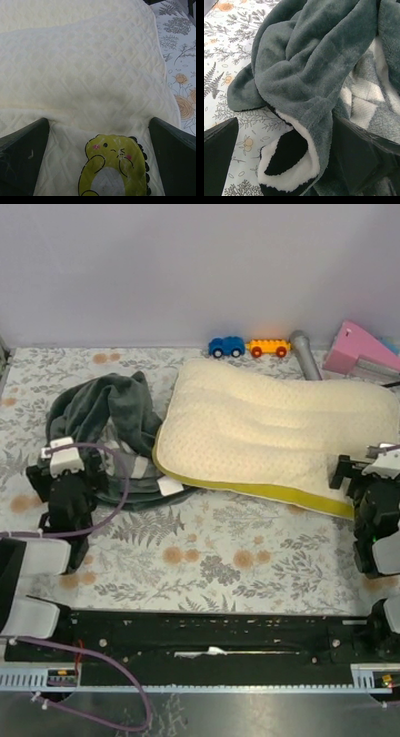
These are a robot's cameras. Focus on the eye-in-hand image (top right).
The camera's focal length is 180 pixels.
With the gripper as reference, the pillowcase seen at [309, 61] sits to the right.
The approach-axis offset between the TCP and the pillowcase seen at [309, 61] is 0.064 meters.
